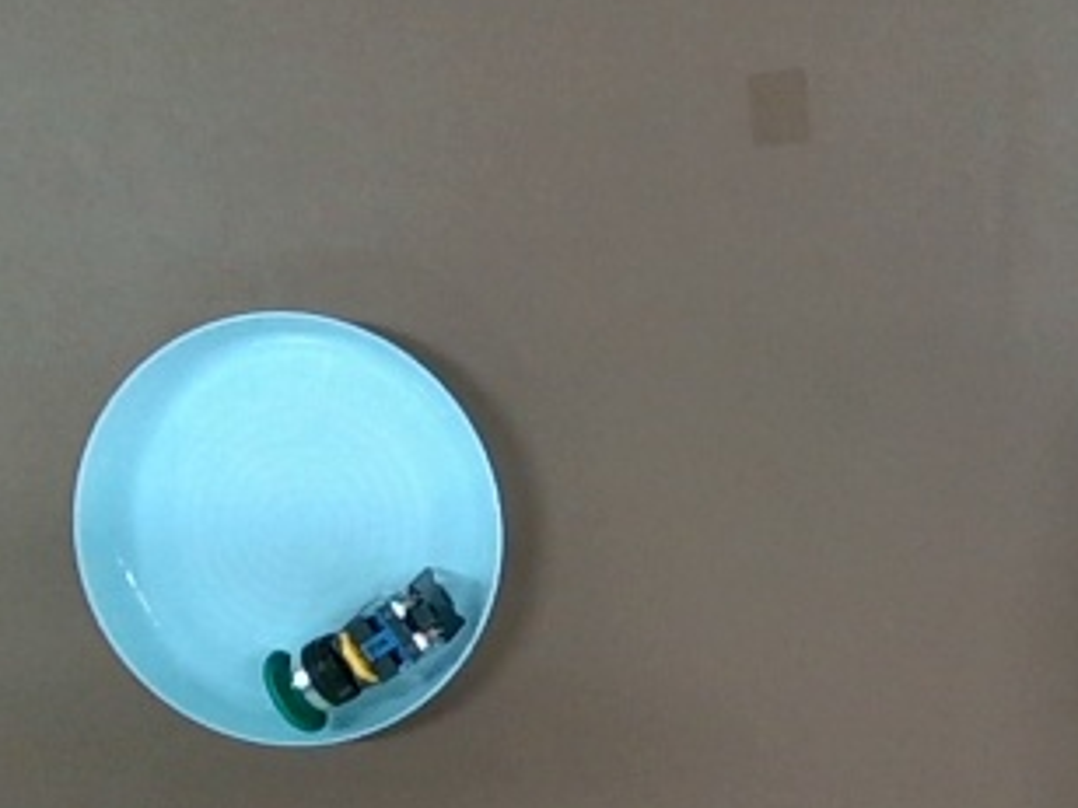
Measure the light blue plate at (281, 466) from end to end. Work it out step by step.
Actual size ≈ 18.1 cm
Edges: (288, 313), (288, 743)
Size in pixels = 743 − 313 = 430 px
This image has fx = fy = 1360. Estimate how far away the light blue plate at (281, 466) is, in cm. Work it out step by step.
Depth = focal length × actual size ÷ size in pixels = 1360 × 18.1 ÷ 430 = 57.2 cm
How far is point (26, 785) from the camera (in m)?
0.60
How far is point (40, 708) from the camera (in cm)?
59.9
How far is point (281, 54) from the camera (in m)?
0.57
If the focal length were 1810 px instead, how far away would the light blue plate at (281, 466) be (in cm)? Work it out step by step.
Depth = focal length × actual size ÷ size in pixels = 1810 × 18.1 ÷ 430 = 76.2 cm
